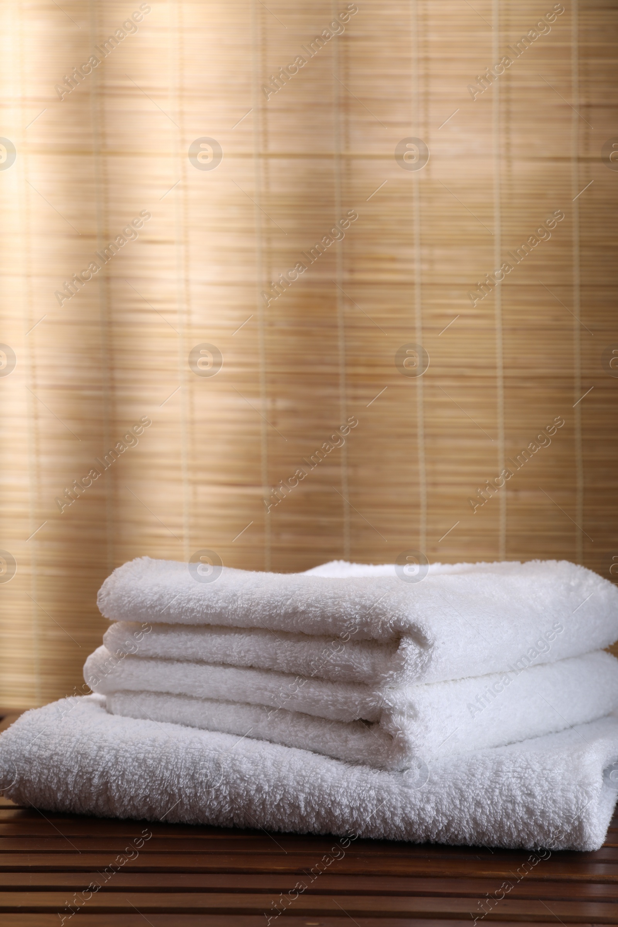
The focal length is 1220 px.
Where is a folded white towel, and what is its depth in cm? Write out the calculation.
Position in the image: (255, 651)
Edge pixels: (103, 636), (537, 662)
Span in the image = √((537 − 103)² + (662 − 636)²) = 435 px
Actual span ≈ 27.0 cm
Depth = focal length × actual span ÷ span in the image = 1220 × 27.0 ÷ 435 = 75.7 cm
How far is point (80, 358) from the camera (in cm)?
111.6
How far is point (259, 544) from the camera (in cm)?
110.8
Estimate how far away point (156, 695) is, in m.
0.796
